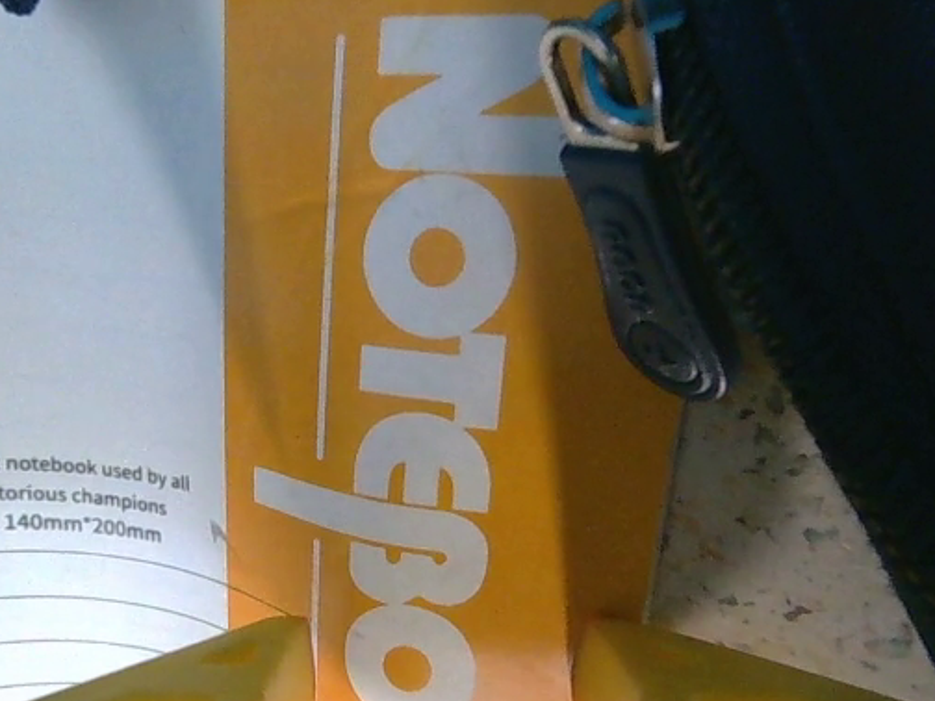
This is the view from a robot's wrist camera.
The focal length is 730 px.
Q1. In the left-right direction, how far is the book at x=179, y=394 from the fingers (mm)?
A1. Left by 39 mm.

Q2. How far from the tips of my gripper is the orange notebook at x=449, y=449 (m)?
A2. 0.026 m.

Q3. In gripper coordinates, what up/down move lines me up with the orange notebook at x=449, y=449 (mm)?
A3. Up by 24 mm.

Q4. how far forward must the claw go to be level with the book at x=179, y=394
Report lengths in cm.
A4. 2.6 cm.

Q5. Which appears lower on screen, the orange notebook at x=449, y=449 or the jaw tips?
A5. The jaw tips.

